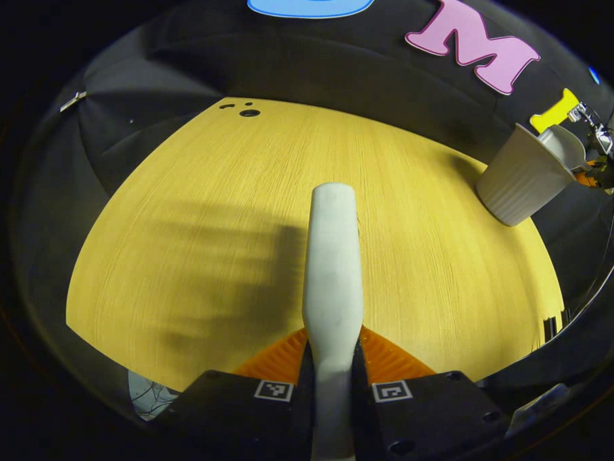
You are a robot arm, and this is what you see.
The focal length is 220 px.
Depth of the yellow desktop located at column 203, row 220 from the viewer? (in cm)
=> The camera is 27.2 cm from the yellow desktop located at column 203, row 220.
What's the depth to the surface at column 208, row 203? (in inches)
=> Looks like 11.4 in.
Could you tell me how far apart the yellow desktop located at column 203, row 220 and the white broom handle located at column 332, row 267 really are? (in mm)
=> About 221 mm apart.
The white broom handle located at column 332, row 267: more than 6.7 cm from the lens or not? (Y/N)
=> Y
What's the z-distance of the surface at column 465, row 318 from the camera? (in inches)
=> Looks like 9.1 in.
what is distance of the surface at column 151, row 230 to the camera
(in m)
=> 0.246 m, roughly.
